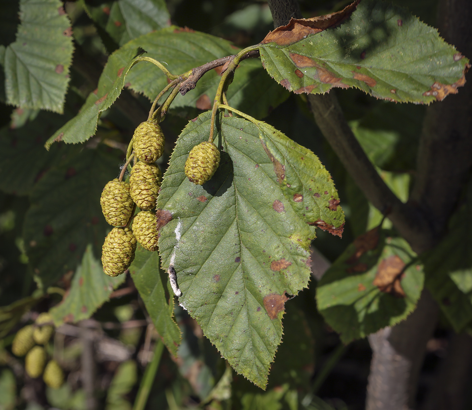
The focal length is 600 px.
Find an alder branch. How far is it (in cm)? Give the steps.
Pixel: (211, 67)
Opposite edges: (179, 86), (257, 49)
Size in pixels = sqrt((257 - 179)^2 + (86 - 49)^2) = 86 px
Real size: about 2.5 cm
Depth = focal length * real size / size in pixels = 600 * 2.5 / 86 = 17.4 cm
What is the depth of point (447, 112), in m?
0.243
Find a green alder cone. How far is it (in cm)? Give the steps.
Pixel: (118, 251)
Opposite edges: (111, 276), (124, 228)
Size in pixels = sqrt((124 - 111)^2 + (276 - 228)^2) = 50 px
Real size: about 1.5 cm
Depth = focal length * real size / size in pixels = 600 * 1.5 / 50 = 18.0 cm
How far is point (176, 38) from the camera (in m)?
0.232
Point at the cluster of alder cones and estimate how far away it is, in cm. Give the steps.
Pixel: (144, 196)
Opposite edges: (102, 265), (202, 142)
Size in pixels = sqrt((202 - 102)^2 + (265 - 142)^2) = 159 px
Real size: about 4.8 cm
Depth = focal length * real size / size in pixels = 600 * 4.8 / 159 = 18.1 cm
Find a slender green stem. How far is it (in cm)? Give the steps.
Pixel: (158, 66)
Opposite edges: (138, 56), (178, 77)
Size in pixels = sqrt((178 - 138)^2 + (77 - 56)^2) = 45 px
Real size: about 1.4 cm
Depth = focal length * real size / size in pixels = 600 * 1.4 / 45 = 18.7 cm
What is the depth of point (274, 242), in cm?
18.5
